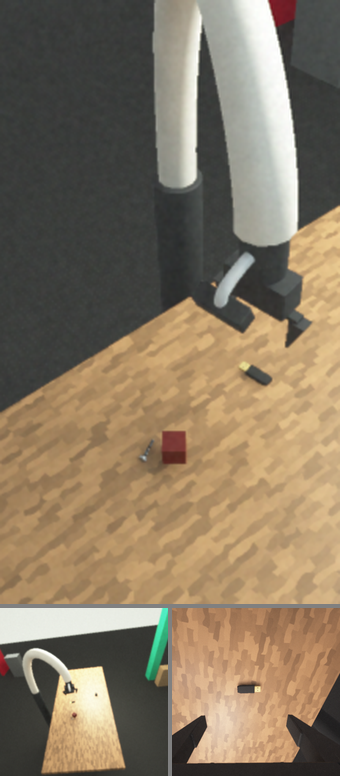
The surface at (230, 741) and the plug at pixel (248, 688) are 16.4 centimetres apart.
In this image, the depth of the plug at pixel (248, 688) is roughly 19.8 centimetres.
Between the surface at (230, 741) and the surface at (188, 685), the more distant from the lens is the surface at (230, 741).
The surface at (306, 615) lies at roughly 16.7 centimetres from the camera.
